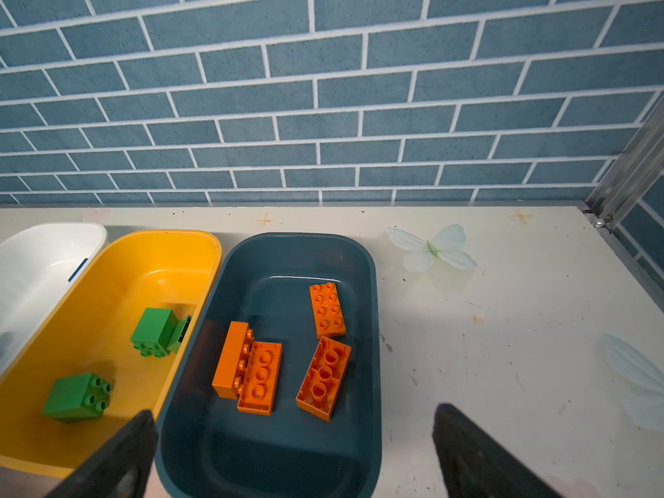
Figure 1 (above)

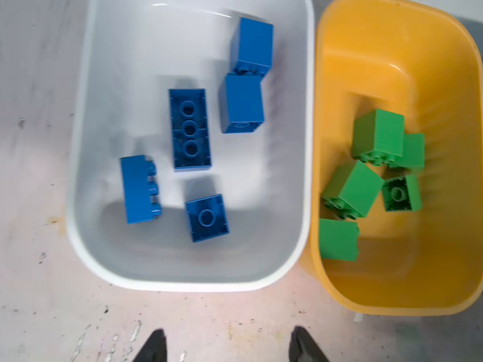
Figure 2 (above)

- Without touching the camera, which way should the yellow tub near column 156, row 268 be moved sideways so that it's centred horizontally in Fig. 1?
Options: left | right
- right
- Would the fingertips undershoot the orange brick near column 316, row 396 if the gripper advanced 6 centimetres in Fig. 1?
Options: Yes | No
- Yes
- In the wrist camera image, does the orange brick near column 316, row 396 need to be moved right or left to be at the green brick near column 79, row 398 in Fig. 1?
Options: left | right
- left
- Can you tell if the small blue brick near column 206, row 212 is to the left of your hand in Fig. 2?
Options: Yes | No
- Yes
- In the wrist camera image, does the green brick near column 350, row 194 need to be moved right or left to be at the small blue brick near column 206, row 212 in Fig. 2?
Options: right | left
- left
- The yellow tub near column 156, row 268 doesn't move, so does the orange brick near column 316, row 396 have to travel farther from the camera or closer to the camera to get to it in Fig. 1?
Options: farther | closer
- farther
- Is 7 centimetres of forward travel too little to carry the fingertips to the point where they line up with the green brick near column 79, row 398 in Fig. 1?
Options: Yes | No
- Yes
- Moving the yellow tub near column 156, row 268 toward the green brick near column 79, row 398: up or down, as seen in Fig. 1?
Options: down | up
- down
